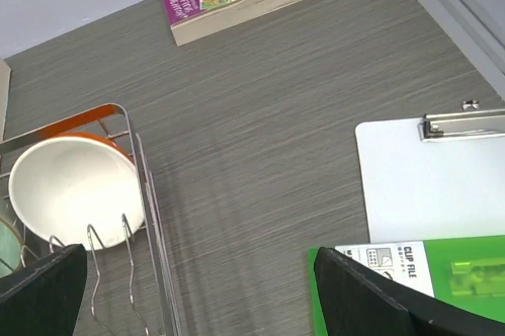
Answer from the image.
Query: I want a half-size crop that excludes the clipboard at pixel [441, 181]. Which half do I discard, left or right?
Result: right
Query: Which side, left or right, should the arm veer to deliberately nudge the rack at pixel [159, 271]?
Result: left
